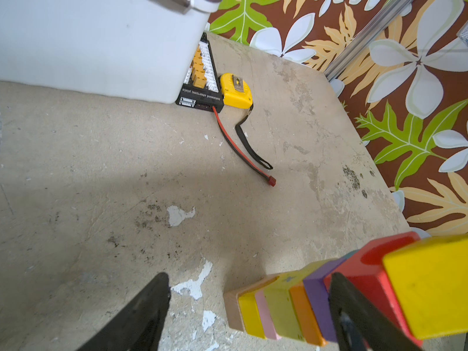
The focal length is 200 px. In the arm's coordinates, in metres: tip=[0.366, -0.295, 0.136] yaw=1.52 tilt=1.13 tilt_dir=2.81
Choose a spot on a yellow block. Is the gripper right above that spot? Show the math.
Yellow block: pixel (458, 294)
Spot straight below the gripper: (180, 300)
Offset right in the picture ≈ 0.060 m
Offset up in the picture ≈ -0.005 m (as if seen from straight overhead; perspective puts the point's pixel above the landing spot)
Picture right, in the arm's axes = (cos(yaw), sin(yaw)) = (cos(1.52), sin(1.52)) = (0.051, 0.999)
Picture up, in the arm's axes = (-sin(yaw), cos(yaw)) = (-0.999, 0.051)
Move = offset right × picture right + offset up × picture up = 0.060 × (0.051, 0.999) + (-0.005) × (-0.999, 0.051) = (0.008, 0.060) m
New position = tip + move = (0.366, -0.295) + (0.008, 0.060) = (0.374, -0.235) m
Distance to move = √(0.008² + 0.060²) = 0.061 m
Lined up (within 0.02 m)? 0.061 ≥ 0.02, so no
